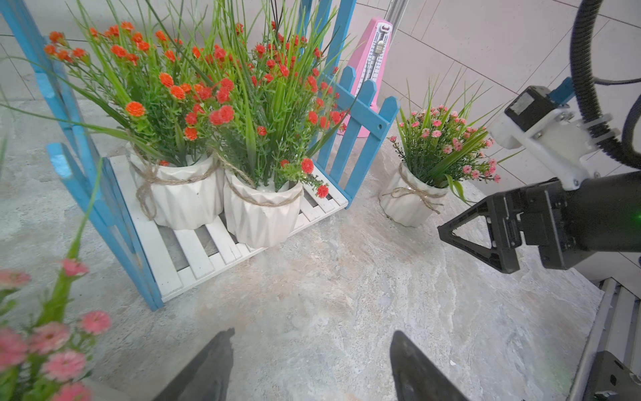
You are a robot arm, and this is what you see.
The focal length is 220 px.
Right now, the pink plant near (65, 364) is 3.4 inches from the gripper tips.
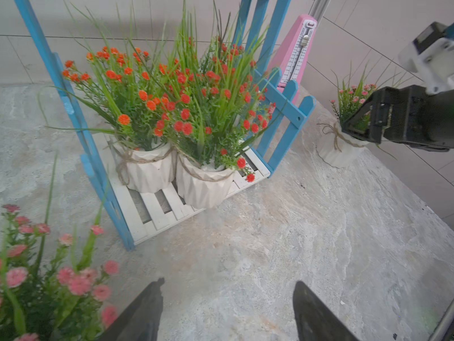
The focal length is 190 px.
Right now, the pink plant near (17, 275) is 4.8 inches from the gripper tips.
